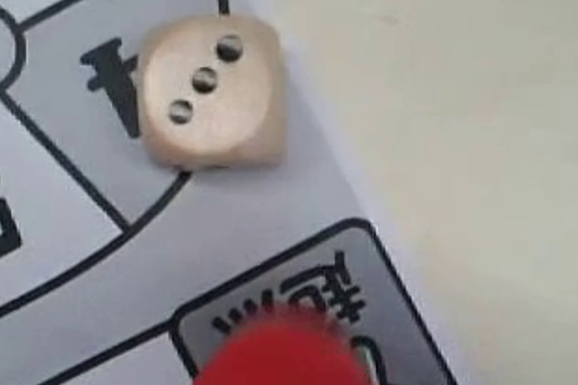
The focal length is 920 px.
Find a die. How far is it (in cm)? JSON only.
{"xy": [212, 70], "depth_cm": 18.9}
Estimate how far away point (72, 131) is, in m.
0.220
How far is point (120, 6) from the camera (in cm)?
22.0
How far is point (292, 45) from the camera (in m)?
0.218
